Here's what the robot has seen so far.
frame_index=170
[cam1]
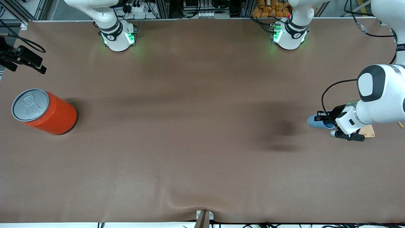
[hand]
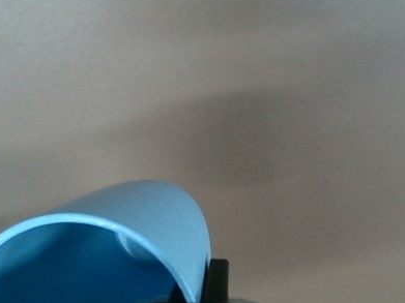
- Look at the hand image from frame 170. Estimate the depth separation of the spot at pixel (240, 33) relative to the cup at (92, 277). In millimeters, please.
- about 121 mm
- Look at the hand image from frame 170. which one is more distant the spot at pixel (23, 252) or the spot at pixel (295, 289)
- the spot at pixel (295, 289)
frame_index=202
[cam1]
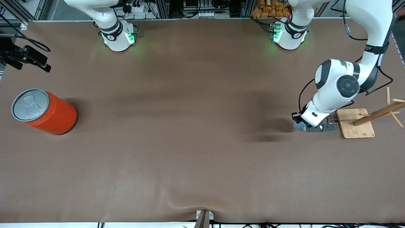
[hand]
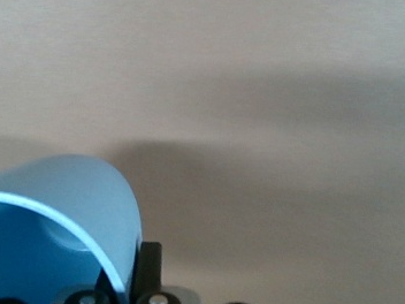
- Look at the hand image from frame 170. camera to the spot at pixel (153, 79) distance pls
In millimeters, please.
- about 312 mm
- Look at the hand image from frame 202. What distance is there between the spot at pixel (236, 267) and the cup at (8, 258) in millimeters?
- about 148 mm
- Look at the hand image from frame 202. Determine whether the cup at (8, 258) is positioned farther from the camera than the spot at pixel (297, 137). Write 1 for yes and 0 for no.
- 0
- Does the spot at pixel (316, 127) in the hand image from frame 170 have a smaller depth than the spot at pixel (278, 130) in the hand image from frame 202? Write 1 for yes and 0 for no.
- 0
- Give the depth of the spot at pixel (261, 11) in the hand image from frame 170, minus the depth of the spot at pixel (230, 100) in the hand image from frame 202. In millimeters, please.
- 42 mm
